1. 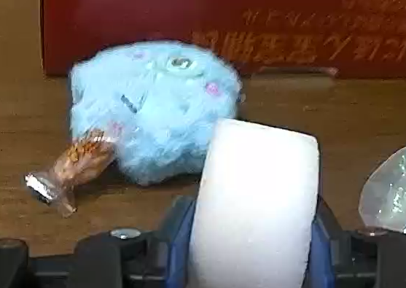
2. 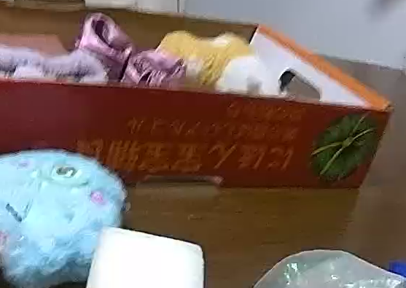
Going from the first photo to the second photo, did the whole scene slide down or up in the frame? Down
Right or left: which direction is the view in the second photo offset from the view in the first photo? Right
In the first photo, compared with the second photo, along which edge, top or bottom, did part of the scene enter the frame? Bottom
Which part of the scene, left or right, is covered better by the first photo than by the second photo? Left
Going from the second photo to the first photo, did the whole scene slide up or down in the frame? Up
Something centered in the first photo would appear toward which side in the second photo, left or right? Left
